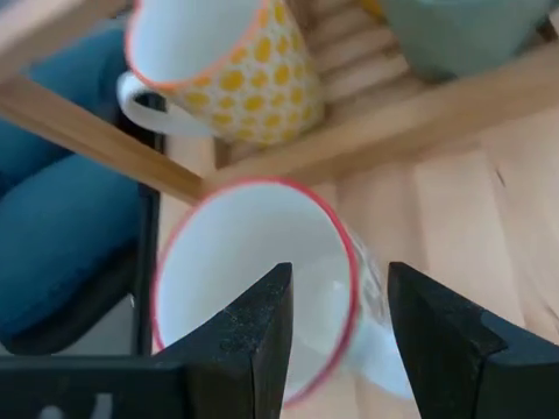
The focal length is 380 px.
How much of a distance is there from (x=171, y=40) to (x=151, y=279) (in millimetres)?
173

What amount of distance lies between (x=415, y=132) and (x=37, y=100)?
0.185m

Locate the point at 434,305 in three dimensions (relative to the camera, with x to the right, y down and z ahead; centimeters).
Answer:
(3.2, 2.0, 7.5)

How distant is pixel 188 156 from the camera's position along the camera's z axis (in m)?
0.314

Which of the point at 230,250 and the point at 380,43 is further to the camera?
the point at 380,43

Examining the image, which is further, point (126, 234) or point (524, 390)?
point (126, 234)

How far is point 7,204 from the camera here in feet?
1.995

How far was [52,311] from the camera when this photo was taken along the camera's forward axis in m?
0.614

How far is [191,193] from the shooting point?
10.30 inches

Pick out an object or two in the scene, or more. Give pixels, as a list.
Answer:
- white red-rimmed mug (249, 274)

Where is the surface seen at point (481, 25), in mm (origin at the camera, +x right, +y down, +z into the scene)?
(85, -78, 153)

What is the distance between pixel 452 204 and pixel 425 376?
0.492ft

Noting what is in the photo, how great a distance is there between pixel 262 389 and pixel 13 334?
0.703 meters

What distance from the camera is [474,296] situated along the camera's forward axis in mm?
189

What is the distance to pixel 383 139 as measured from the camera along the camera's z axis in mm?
215

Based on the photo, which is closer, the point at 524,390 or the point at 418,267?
the point at 524,390

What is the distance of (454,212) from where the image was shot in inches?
8.09

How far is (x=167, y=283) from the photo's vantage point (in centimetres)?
15.5
